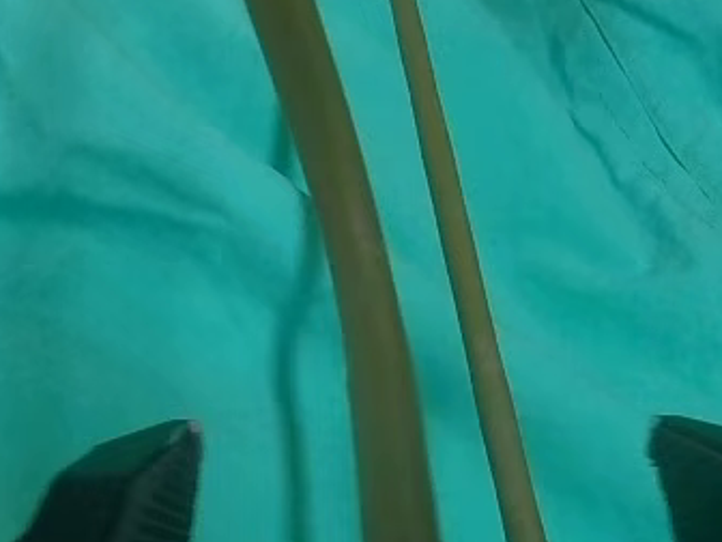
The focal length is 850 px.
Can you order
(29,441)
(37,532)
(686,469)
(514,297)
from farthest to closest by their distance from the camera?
1. (514,297)
2. (29,441)
3. (686,469)
4. (37,532)

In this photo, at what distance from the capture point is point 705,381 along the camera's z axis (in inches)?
7.29

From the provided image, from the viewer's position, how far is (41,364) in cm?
14.8

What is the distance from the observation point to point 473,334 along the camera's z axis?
177 mm

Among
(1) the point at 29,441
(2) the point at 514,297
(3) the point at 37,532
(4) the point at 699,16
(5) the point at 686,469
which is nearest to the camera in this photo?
(3) the point at 37,532

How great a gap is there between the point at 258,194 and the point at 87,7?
5.7 centimetres

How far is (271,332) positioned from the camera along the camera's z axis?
0.162 m

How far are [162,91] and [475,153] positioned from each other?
0.071 metres

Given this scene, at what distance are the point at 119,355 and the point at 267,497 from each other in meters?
0.037

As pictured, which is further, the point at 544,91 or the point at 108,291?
the point at 544,91

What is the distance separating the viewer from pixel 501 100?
0.691ft

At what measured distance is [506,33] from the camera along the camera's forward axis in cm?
23.1

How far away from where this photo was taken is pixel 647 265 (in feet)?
0.652

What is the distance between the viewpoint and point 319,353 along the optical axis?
16.4 cm

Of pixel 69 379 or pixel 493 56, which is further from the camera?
pixel 493 56

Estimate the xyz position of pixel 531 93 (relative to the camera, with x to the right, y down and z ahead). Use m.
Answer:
(0.042, -0.043, 0.216)

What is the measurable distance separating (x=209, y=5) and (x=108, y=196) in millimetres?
53

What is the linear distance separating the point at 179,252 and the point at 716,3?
164 mm

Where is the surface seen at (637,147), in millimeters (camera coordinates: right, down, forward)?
(71, -31, 223)

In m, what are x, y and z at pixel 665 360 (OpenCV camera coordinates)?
(0.067, 0.020, 0.187)

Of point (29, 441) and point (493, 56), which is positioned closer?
point (29, 441)

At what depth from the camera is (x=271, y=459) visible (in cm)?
15.1

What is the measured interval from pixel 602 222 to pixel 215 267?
0.093 m
